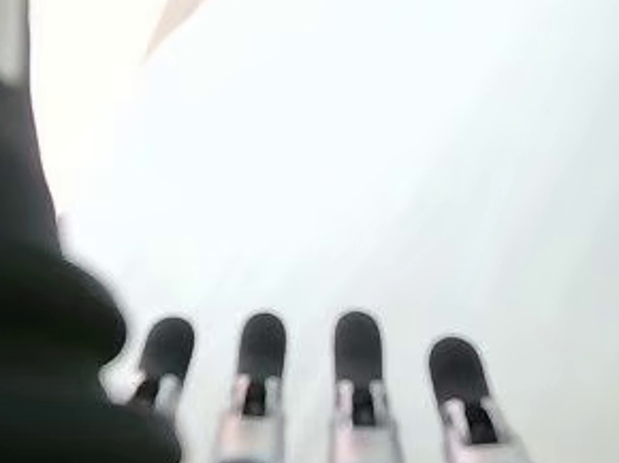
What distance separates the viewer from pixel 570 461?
1.028ft

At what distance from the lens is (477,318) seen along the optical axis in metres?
0.366

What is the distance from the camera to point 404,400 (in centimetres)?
37.7

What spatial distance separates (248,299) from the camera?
51.6cm

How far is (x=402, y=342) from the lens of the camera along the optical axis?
1.293ft
